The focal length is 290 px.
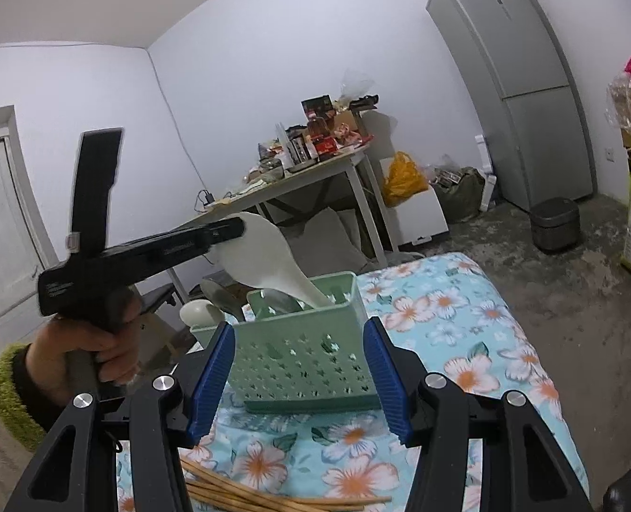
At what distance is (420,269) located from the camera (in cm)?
47.9

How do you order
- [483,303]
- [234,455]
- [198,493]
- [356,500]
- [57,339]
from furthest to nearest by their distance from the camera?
[483,303] > [234,455] > [198,493] > [356,500] > [57,339]

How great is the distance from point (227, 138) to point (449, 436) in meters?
2.721

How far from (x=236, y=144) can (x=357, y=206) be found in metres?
1.368

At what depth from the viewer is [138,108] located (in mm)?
2051

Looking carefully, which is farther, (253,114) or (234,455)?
(253,114)

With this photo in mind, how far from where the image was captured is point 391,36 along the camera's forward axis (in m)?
1.712

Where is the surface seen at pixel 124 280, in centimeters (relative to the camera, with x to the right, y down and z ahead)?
(-10.7, 1.4, 13.9)

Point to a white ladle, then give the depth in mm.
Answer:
(201, 312), 335 mm

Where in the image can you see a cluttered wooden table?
[300, 179]

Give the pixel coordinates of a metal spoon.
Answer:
(277, 301)

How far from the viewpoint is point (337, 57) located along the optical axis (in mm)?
1891

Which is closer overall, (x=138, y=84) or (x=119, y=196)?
(x=119, y=196)

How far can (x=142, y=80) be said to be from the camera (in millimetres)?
2112

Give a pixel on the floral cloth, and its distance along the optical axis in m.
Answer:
[441, 321], 0.344 m

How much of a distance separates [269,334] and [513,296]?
44.79 inches

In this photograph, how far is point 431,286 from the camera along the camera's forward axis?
418 mm

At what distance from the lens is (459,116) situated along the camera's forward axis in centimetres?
182.4

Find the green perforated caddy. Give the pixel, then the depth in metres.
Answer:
[305,368], 0.277 metres

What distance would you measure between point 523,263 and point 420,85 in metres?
1.492

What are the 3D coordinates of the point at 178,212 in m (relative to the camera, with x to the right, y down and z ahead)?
(-1.183, -0.380, 2.298)

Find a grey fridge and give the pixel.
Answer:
(522,85)

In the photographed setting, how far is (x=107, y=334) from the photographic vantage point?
0.474 ft
